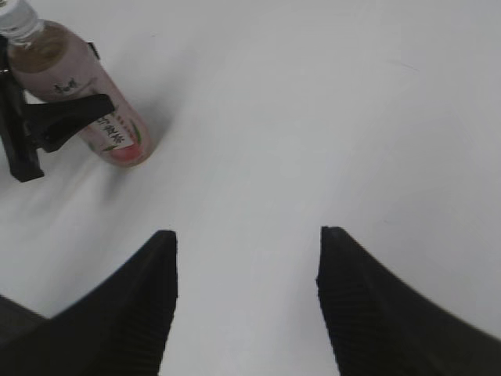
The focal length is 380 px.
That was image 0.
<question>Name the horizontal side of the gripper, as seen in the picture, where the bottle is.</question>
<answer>left</answer>
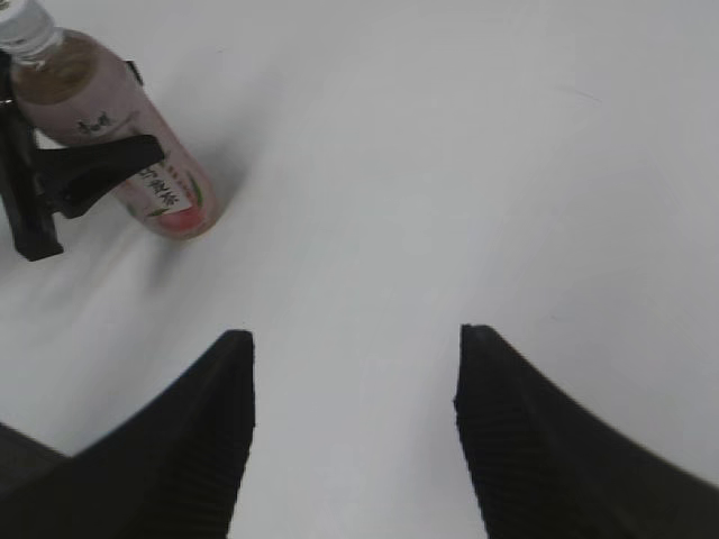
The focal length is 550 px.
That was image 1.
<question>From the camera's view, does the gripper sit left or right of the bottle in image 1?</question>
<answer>right</answer>
